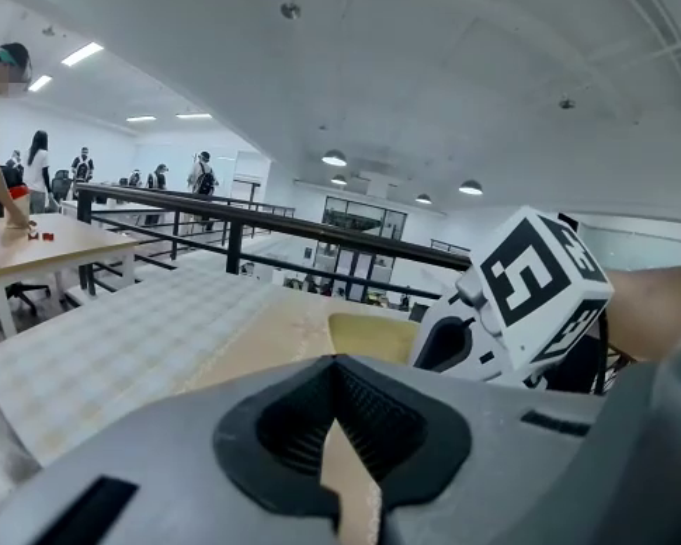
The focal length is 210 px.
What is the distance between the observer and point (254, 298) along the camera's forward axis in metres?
0.671

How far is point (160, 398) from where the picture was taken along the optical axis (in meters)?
0.251

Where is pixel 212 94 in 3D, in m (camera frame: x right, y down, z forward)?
(-1.691, -2.329, 1.981)

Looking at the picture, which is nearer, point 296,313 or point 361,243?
point 296,313

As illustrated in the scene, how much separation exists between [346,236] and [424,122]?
436.9 cm

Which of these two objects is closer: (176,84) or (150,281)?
(150,281)

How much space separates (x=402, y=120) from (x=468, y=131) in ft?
4.703

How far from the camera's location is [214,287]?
0.663 metres

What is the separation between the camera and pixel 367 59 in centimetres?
234.5

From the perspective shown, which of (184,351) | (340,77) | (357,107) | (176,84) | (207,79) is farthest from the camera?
(357,107)

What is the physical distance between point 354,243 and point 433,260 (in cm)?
39.3

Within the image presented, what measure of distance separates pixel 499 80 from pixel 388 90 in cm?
188.0

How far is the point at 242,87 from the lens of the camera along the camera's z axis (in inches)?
91.97

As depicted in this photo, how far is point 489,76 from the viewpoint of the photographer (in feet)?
6.641

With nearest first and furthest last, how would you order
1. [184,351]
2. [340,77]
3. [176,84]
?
[184,351]
[176,84]
[340,77]

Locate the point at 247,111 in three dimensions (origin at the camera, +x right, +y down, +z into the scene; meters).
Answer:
(-1.557, -2.695, 2.815)

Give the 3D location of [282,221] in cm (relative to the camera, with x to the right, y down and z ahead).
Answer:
(-28.1, -24.9, 99.6)

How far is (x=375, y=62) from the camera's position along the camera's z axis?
237.9 cm

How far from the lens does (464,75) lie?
2182 mm

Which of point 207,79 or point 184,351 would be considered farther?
point 207,79

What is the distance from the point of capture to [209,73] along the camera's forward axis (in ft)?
5.571

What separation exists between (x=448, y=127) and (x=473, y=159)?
1483 millimetres

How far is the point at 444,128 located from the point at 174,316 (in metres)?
5.251
